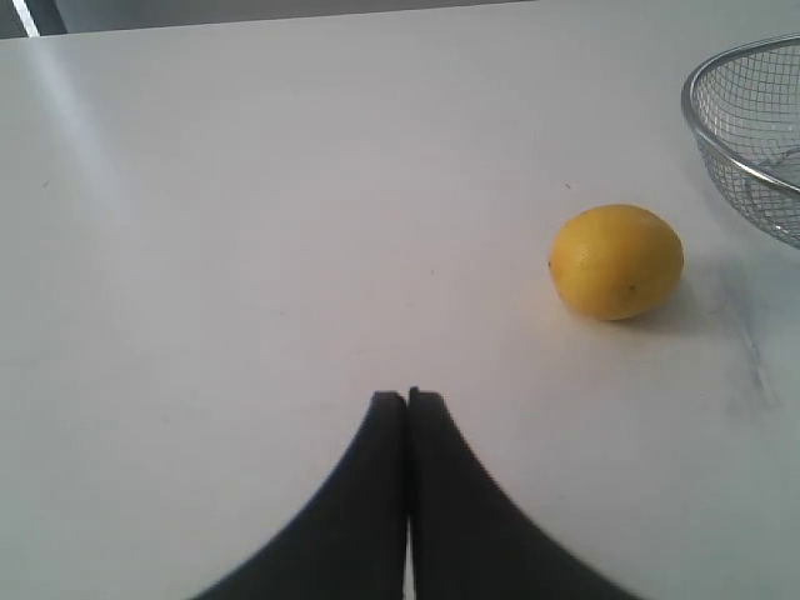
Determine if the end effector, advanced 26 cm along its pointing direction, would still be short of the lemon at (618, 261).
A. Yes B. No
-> B
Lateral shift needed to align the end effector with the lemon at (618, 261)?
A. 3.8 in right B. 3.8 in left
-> A
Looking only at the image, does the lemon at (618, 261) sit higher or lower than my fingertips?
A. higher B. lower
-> A
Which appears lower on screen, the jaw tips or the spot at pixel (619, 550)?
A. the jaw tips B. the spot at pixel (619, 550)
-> B
